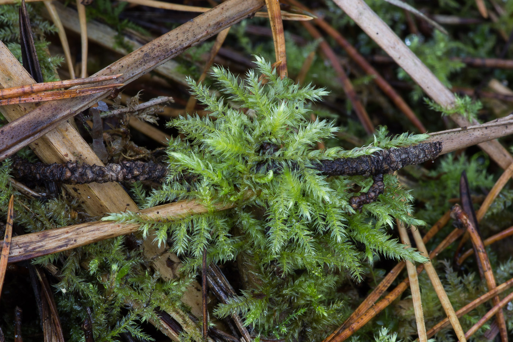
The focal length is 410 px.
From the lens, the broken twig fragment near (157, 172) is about 60 mm away.
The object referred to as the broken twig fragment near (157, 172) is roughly 61 mm long.
